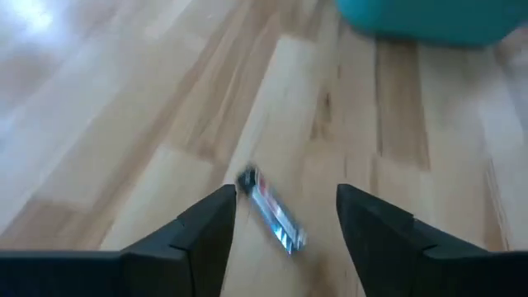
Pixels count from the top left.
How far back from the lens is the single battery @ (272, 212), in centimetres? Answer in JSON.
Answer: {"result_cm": 14.8}
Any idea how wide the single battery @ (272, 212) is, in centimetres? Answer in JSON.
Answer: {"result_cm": 1.4}
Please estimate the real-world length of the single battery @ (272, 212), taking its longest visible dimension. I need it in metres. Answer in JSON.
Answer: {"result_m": 0.054}
